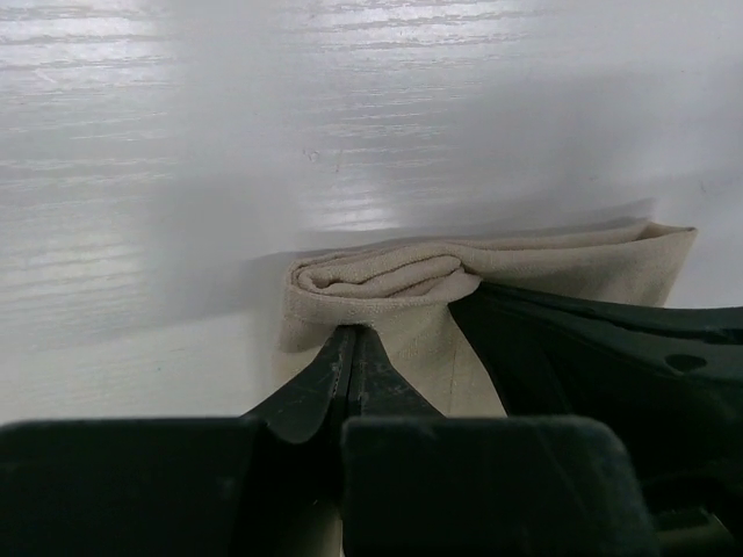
How far does the hand have to reach forward to get level with the soft beige woven napkin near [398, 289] (inches)? Just the number.
0.7
Need to know: does aligning with the soft beige woven napkin require a leftward move of the jaws?
No.
